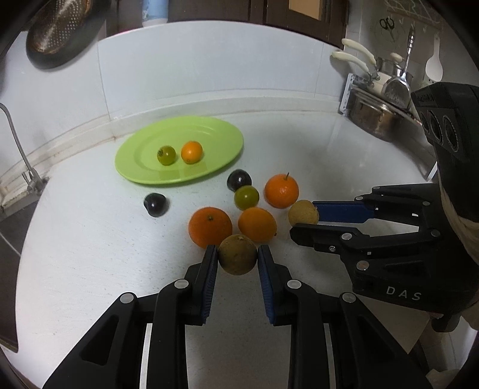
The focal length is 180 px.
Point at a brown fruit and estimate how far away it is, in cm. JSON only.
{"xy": [237, 254], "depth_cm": 10.6}
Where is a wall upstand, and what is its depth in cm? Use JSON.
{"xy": [209, 104], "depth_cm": 37.1}
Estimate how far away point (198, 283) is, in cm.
7.9
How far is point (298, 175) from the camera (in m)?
0.251
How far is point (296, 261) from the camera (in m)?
0.161
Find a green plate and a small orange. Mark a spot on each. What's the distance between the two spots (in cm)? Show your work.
Green plate: at (215, 131), depth ≈ 31.5 cm
Small orange: at (191, 151), depth ≈ 23.3 cm
Gap in the image plane ≈ 6.5 cm
Depth gap = 31.5 − 23.3 = 8.2 cm
Total distance = √(gap in the image plane² + depth gap²) = √(6.5² + 8.2²) = 10.5 cm
